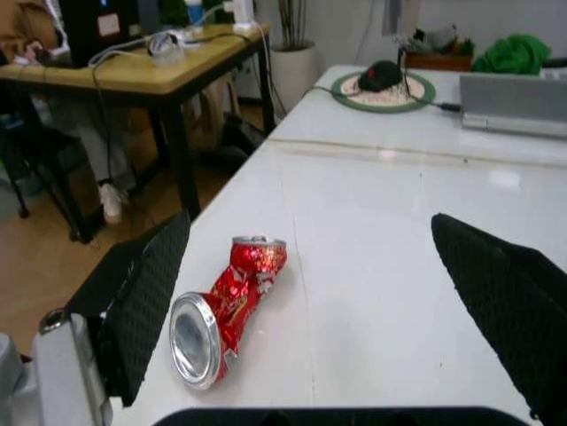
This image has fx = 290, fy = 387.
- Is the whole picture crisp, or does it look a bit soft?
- The picture looks a bit soft, especially in the background.
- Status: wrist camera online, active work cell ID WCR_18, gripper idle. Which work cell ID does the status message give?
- The active work cell ID is WCR_18.
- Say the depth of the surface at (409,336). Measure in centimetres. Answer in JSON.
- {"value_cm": 24}
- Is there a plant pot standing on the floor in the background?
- Yes, a pale plant pot stands on the floor in the background.
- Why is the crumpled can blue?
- It's red, not blue.
